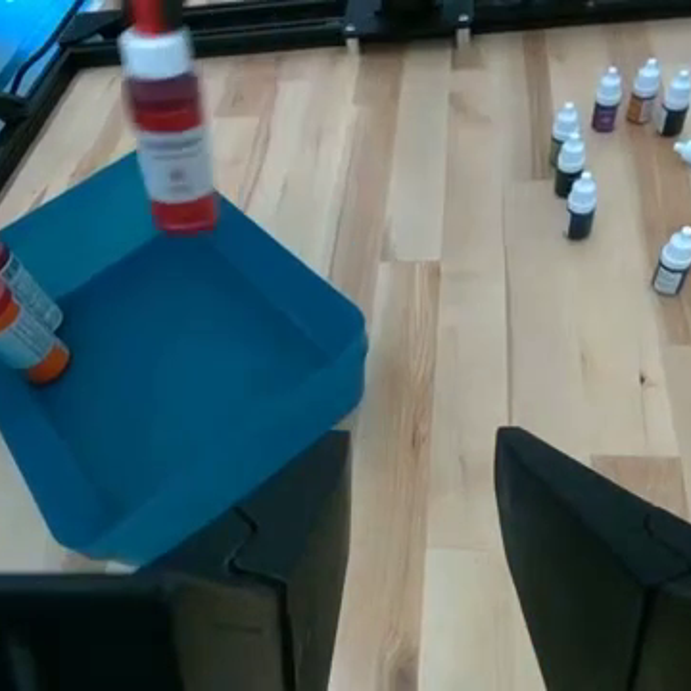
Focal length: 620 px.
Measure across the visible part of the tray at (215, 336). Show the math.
True size ~ 18.4 cm
Edge pixels: (8, 444), (285, 250)
Apparent size = sqrt((285 - 8)**2 + (444 - 250)**2) = 338 px
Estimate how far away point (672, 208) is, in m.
0.435
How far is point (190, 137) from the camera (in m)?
0.288
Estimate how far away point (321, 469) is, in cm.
8.8
